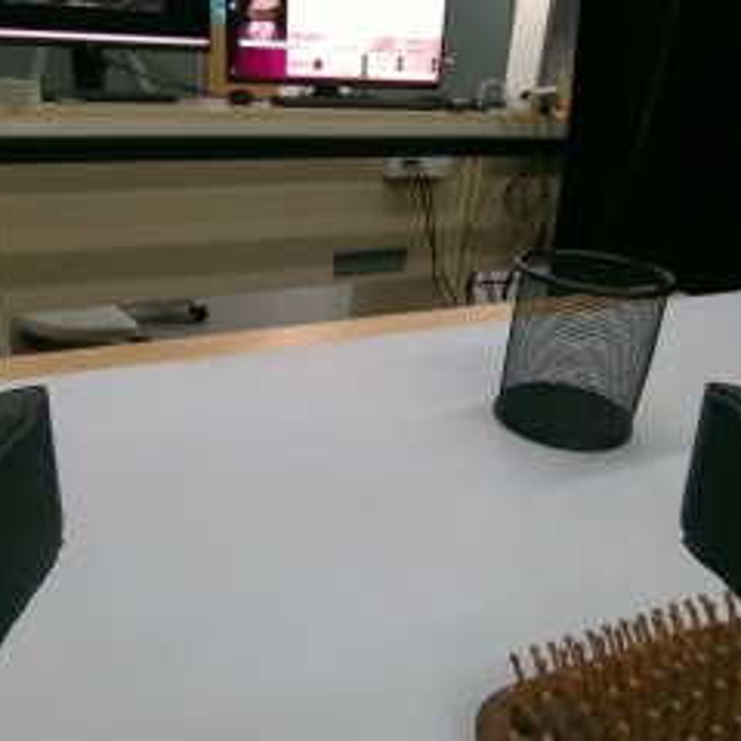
**Picture the camera frozen in place: which way must the wooden hairbrush move to reach the horizontal centre of the image?
A) right
B) left**
B)

**Which direction must the cup be moved, horizontally, to be centred in the photograph?
A) right
B) left**
B)

**Seen from the camera, does the cup have to move closer or farther to get over to the wooden hairbrush?
A) farther
B) closer**
B)

**Is a finger opening of 0.1 m too small for the cup?
A) Yes
B) No**
B)

**On screen, must the cup move down or up to reach the wooden hairbrush?
A) up
B) down**
B)

